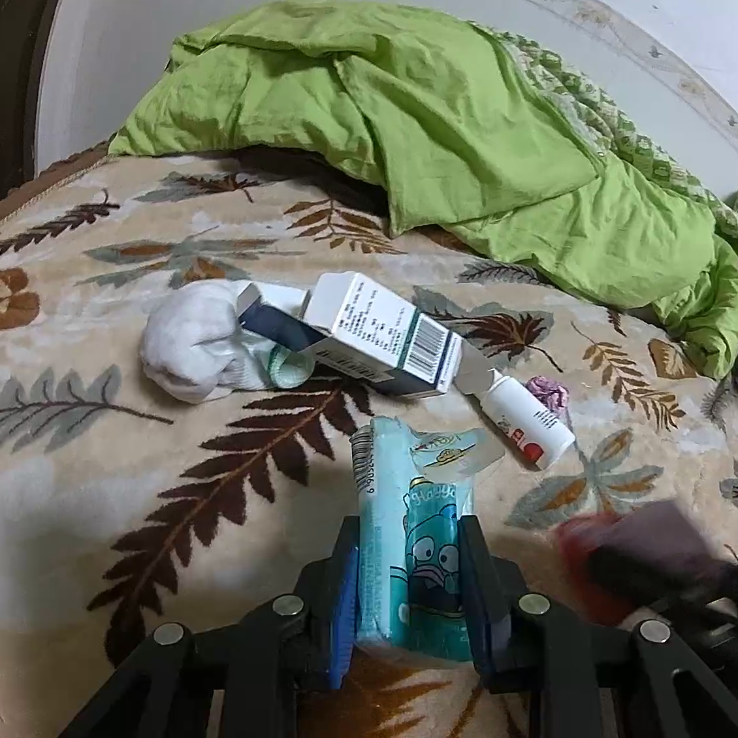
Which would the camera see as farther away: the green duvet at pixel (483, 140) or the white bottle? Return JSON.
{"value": "green duvet"}
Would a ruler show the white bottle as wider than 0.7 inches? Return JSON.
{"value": true}
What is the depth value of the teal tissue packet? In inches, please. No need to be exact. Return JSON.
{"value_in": 4}
